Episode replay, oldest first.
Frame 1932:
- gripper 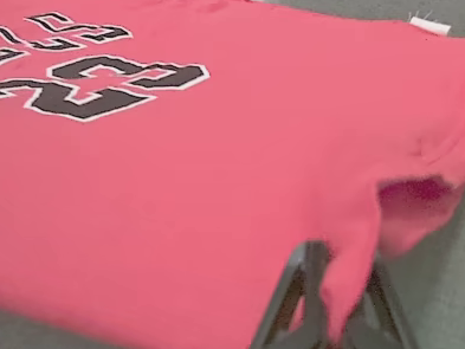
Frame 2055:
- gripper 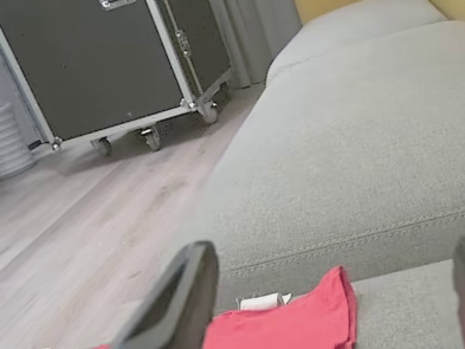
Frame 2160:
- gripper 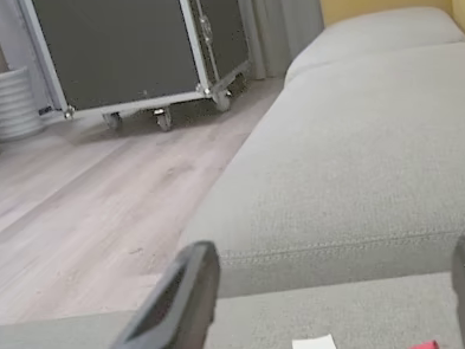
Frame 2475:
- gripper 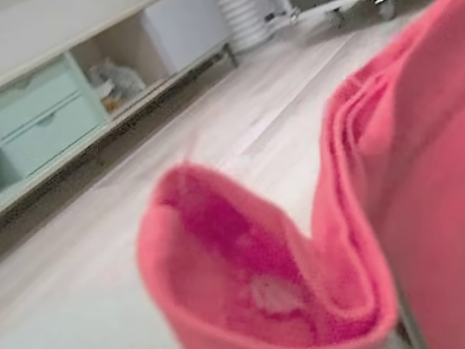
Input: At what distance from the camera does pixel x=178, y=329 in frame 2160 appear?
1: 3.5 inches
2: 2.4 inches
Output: 1: 3.5 inches
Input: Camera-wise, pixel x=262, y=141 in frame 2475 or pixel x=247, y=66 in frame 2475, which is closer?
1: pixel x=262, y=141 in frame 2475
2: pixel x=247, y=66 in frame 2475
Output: 1: pixel x=262, y=141 in frame 2475
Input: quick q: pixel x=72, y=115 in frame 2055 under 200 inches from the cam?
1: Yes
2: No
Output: 1: Yes
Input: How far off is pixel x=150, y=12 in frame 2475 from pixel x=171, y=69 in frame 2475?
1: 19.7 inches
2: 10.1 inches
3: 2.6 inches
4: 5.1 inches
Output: 2: 10.1 inches
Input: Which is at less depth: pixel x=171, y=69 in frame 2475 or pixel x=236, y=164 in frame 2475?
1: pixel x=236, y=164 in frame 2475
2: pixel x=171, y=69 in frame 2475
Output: 1: pixel x=236, y=164 in frame 2475
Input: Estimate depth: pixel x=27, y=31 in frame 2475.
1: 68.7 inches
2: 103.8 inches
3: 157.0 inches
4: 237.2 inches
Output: 2: 103.8 inches
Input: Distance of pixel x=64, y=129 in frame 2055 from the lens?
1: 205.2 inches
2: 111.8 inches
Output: 2: 111.8 inches
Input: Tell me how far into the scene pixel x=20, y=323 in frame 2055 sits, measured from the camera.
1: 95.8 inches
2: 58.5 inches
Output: 2: 58.5 inches
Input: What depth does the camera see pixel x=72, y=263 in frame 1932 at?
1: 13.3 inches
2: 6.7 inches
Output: 2: 6.7 inches
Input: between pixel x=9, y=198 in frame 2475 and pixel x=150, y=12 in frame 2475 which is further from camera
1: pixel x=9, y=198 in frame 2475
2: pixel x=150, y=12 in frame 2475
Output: 2: pixel x=150, y=12 in frame 2475
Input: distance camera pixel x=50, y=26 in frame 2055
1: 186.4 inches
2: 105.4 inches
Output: 2: 105.4 inches
